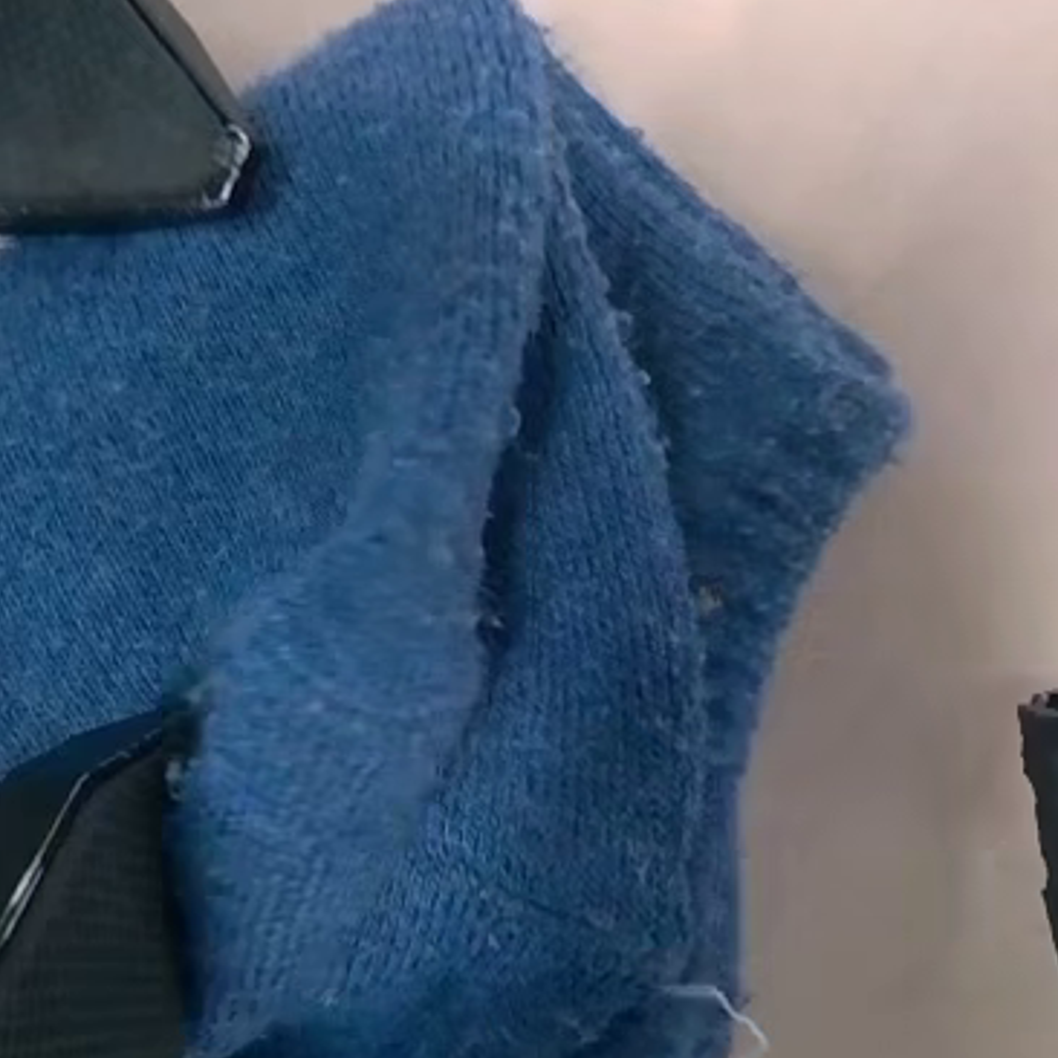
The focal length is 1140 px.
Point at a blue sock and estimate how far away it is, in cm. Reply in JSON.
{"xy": [391, 761], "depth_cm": 8.3}
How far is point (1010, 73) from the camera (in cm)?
11.6
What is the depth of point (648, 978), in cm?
9.2
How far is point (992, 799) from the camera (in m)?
0.104
